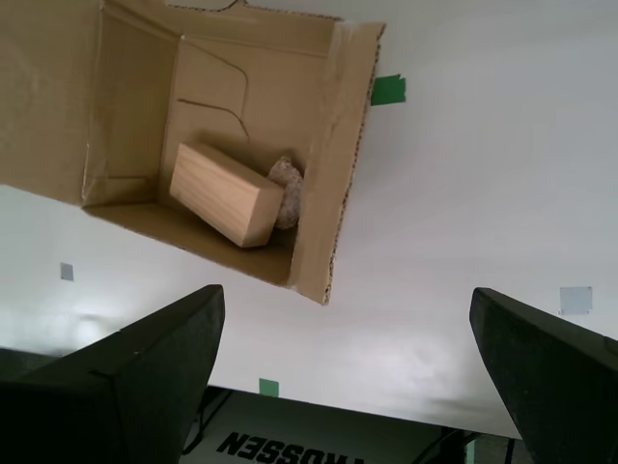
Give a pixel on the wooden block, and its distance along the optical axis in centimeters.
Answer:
(224, 193), 35.3 centimeters

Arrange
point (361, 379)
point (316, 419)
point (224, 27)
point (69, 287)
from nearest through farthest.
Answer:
point (224, 27) → point (361, 379) → point (69, 287) → point (316, 419)

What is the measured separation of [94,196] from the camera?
371mm

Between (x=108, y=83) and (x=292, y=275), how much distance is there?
257mm

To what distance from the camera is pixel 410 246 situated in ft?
1.187

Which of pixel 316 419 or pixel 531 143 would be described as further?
pixel 316 419

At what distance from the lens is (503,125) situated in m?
0.321

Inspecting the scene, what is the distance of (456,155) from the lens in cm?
33.7

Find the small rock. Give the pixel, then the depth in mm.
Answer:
[287,191], 367 mm

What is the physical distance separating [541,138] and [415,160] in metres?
0.104

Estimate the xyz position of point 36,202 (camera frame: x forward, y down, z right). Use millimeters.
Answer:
(536, -45, -403)

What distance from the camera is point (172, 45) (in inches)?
16.06

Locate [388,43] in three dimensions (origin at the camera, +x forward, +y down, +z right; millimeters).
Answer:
(344, -175, 67)

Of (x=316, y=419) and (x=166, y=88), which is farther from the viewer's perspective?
(x=316, y=419)

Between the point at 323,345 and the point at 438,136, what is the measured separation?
243 millimetres

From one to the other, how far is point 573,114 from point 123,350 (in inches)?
14.11

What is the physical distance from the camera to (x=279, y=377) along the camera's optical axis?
0.433 m

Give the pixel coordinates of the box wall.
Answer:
(333,164)

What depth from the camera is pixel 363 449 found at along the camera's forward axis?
0.598 meters

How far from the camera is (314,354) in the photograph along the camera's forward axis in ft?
1.358
